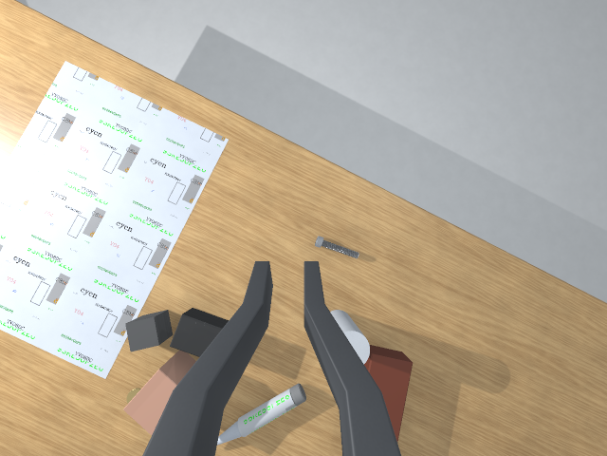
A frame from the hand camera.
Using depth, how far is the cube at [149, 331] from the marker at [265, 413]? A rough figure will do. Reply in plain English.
The distance separating the cube at [149, 331] and the marker at [265, 413] is roughly 145 millimetres.

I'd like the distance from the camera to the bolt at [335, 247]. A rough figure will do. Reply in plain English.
From the lens, the bolt at [335, 247] is about 279 millimetres away.

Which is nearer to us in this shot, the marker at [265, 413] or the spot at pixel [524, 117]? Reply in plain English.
In the comparison between the marker at [265, 413] and the spot at pixel [524, 117], the closer to the camera is the marker at [265, 413].

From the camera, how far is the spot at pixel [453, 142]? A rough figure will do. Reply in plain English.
The spot at pixel [453, 142] sits 1270 millimetres from the camera.

